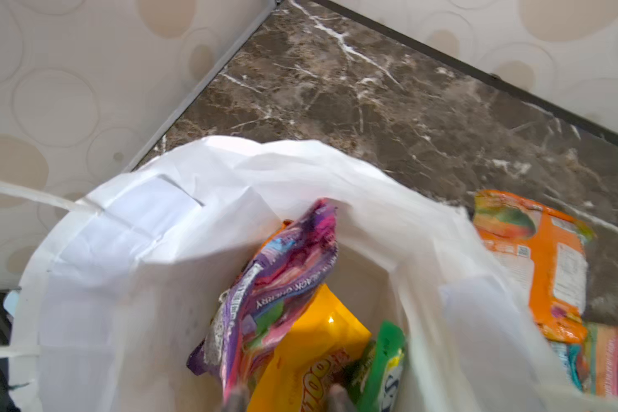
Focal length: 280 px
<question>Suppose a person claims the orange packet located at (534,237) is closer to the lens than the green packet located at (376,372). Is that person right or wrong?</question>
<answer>wrong</answer>
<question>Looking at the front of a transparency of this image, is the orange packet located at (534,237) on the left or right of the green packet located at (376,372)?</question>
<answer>right</answer>
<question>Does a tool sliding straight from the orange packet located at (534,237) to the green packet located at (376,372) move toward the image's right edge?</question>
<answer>no</answer>
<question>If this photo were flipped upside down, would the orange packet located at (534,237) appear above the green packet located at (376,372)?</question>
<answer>no</answer>
